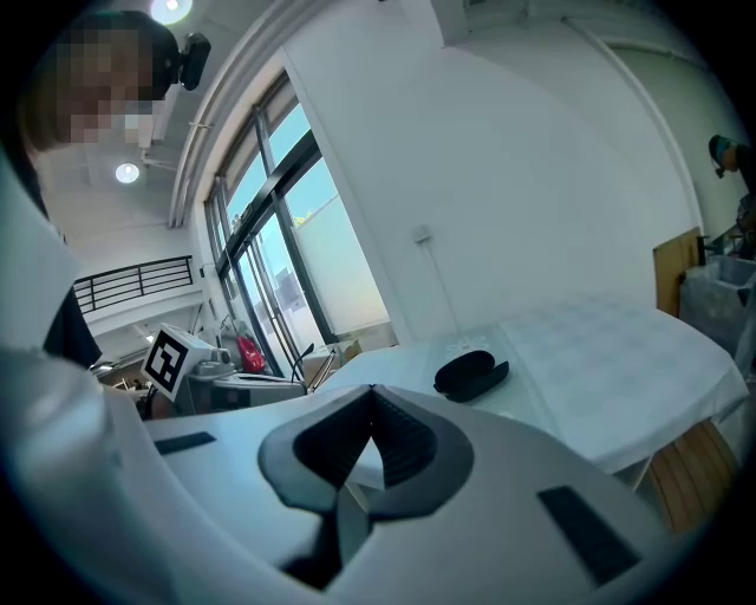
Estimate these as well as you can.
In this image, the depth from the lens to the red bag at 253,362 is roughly 214 cm.
